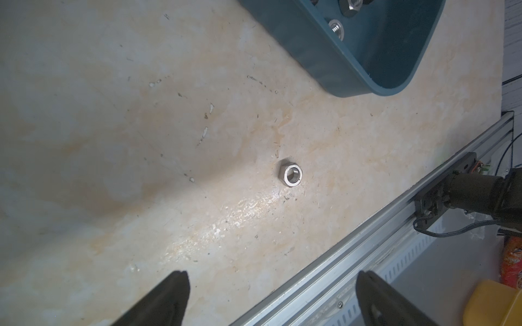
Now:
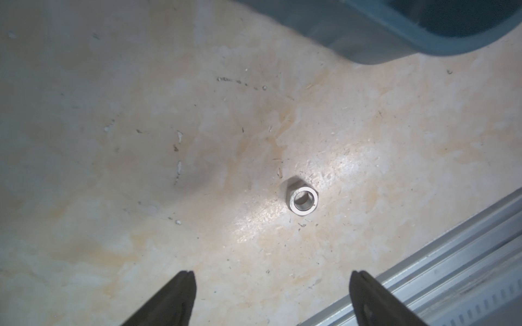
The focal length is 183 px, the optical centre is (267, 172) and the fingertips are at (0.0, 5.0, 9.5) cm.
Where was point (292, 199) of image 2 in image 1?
[285, 172]
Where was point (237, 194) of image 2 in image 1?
[244, 164]
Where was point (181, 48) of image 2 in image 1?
[227, 48]
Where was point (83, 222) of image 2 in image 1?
[97, 163]
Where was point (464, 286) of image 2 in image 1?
[379, 258]
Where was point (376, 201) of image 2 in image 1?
[333, 188]
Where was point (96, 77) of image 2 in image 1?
[157, 44]
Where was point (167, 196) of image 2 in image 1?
[188, 154]
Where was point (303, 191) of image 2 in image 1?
[293, 168]
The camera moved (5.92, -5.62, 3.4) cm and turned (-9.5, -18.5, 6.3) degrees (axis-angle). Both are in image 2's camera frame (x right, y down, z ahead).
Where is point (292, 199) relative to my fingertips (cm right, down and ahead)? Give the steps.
Match in image 1: (285, 172)
Lens distortion: small
Without the rotation = (285, 172) rotated by (9.5, 18.5, -6.3) degrees = (348, 134)
Disparity in y = 134 − 199 = -65 px
Pixels from centre = 134 − 172 = -38 px
Depth = (focal length × move down − pixels from centre × move ahead) / disparity = (183 × (-5.62) − (-38) × 3.4) / (-65) = (-1028.46 − (-129.2)) / (-65) = -899.26 / (-65) = 13.8 cm
Right of the camera = (x − centre x) × depth / focal length = (292 − 267) × 13.8 / 183 = 1.9 cm
Down from the camera = (y − centre y) × depth / focal length = (199 − 172) × 13.8 / 183 = 2.0 cm
Offset = (right, down, depth) − fingertips = (1.9, 2.0, 13.8) − (0.0, 5.0, 9.5) = (1.9, -3.0, 4.3) cm
Between the fingers? no
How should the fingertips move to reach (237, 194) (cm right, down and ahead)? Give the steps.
Match in image 1: (244, 164)
Lens distortion: small
Without the rotation = (244, 164) rotated by (9.5, 18.5, -6.3) degrees = (301, 132)
Disparity in x = 301 − 237 = 64 px
Pixels from centre = 301 − 267 = 34 px
Depth = (focal length × move right − pixels from centre × move ahead) / disparity = (183 × 5.92 − 34 × 3.4) / 64 = (1083.36 − 115.6) / 64 = 967.76 / 64 = 15.1 cm
Right of the camera = (x − centre x) × depth / focal length = (237 − 267) × 15.1 / 183 = -2.5 cm
Down from the camera = (y − centre y) × depth / focal length = (194 − 172) × 15.1 / 183 = 1.8 cm
Offset = (right, down, depth) − fingertips = (-2.5, 1.8, 15.1) − (0.0, 5.0, 9.5) = (-2.5, -3.2, 5.6) cm
Between the fingers? no
